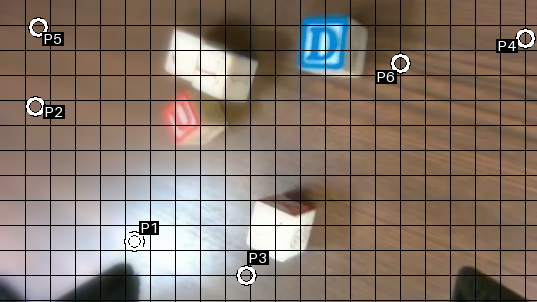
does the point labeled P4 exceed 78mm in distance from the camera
Yep.
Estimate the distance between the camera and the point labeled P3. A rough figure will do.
Looks like 293mm.
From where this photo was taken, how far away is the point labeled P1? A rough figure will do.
The depth is 364mm.
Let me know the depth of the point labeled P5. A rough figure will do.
Its depth is about 443mm.
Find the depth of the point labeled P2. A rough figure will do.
I'd say 453mm.
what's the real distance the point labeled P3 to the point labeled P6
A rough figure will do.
~187mm
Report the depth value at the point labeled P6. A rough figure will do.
Maybe 224mm.
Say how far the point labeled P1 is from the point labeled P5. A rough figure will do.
About 270mm, straight-line.
